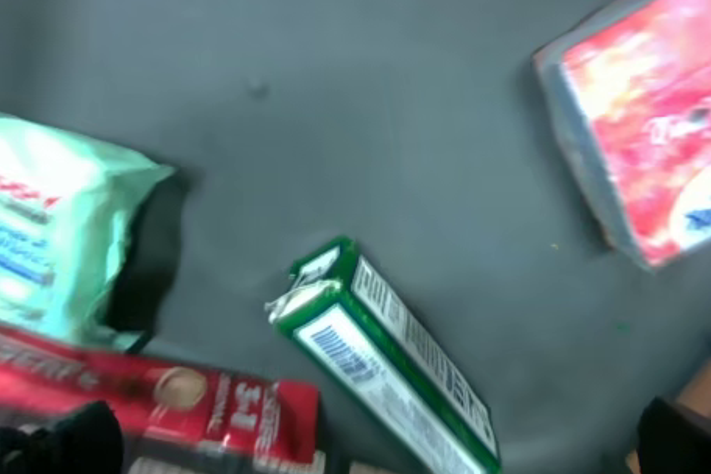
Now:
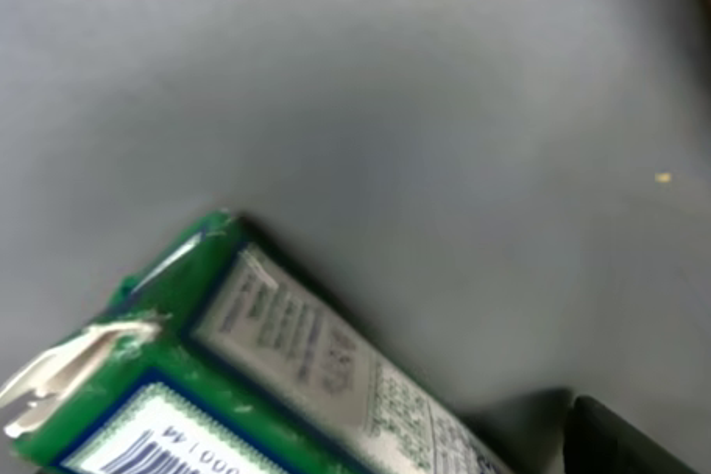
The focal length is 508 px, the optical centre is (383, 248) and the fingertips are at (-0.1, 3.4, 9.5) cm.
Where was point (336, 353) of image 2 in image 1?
[393, 304]
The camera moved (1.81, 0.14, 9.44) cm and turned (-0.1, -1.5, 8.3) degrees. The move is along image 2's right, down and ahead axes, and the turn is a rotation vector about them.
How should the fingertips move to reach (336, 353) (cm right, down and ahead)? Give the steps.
Match in image 1: (393, 304)
Lens distortion: small
Corrected for the turn = (393, 304) rotated by (0.1, 1.5, -8.3) degrees = (414, 300)
Shift in x = 414 - 336 = 78 px
Pixels from centre = 414 - 383 = 31 px
Depth = (focal length * move right - pixels from centre * move ahead) / shift = (508 * 1.81 - 31 * 9.44) / 78 = (919.48 - 292.64) / 78 = 626.84 / 78 = 8.0 cm
Right of the camera = (x - centre x) * depth / focal length = (336 - 383) * 8.0 / 508 = -0.7 cm
Down from the camera = (y - centre y) * depth / focal length = (353 - 248) * 8.0 / 508 = 1.7 cm
From the fingertips = (right, down, depth) - fingertips = (-0.7, 1.7, 8.0) - (-0.1, 3.4, 9.5) = (-0.6, -1.7, -1.5) cm
Would closing now pinch that exact spot? no
